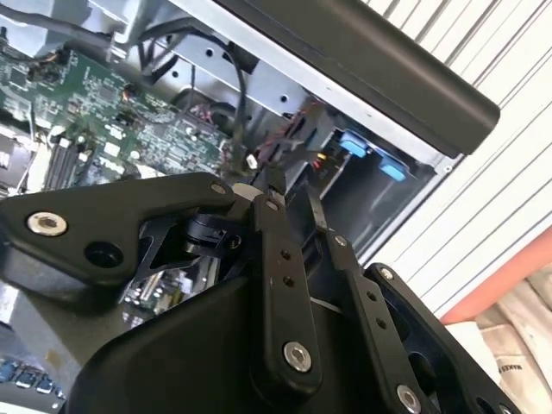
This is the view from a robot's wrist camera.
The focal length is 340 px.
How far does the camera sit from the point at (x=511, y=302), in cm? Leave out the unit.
65.9
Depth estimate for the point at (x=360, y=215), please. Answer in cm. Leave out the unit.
27.7
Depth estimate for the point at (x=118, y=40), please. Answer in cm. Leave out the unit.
17.5
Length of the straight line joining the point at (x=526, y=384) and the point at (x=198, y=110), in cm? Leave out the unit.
67.2
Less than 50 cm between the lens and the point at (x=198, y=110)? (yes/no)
Yes
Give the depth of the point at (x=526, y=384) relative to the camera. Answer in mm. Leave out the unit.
565
